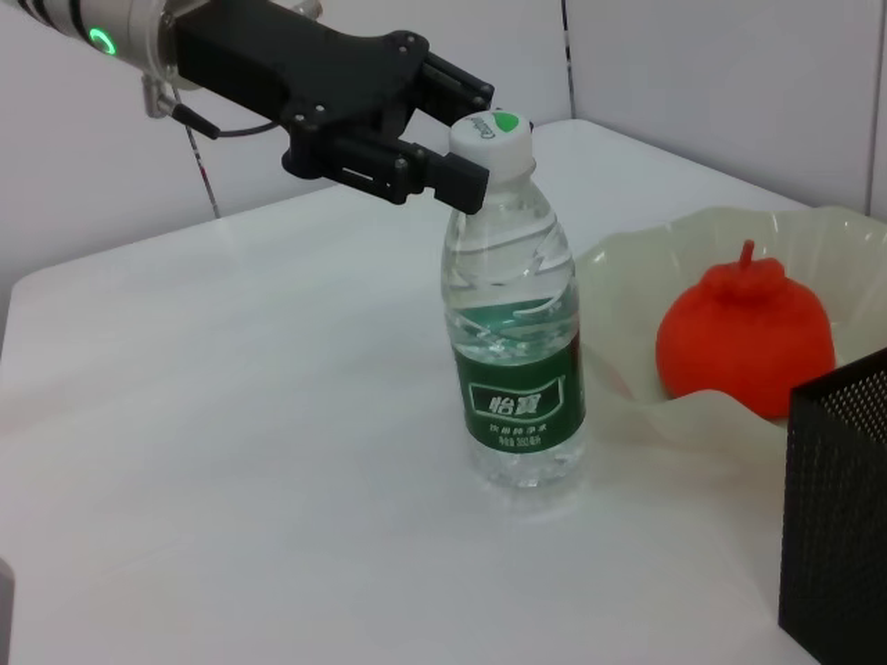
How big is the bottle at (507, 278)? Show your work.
True size ≈ 18.0 cm
Opposite edges: (489, 113), (531, 486)
Apparent size = √((531 - 489)² + (486 - 113)²) = 375 px
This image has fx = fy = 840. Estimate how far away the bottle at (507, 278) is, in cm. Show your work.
Distance from the camera = focal length · true size / apparent size = 840 · 18.0 / 375 = 40.3 cm
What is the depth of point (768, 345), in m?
0.41
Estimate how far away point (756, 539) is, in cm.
36.5
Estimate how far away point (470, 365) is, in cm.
39.1
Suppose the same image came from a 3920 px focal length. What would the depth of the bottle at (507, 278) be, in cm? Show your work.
Distance from the camera = focal length · true size / apparent size = 3920 · 18.0 / 375 = 188.2 cm
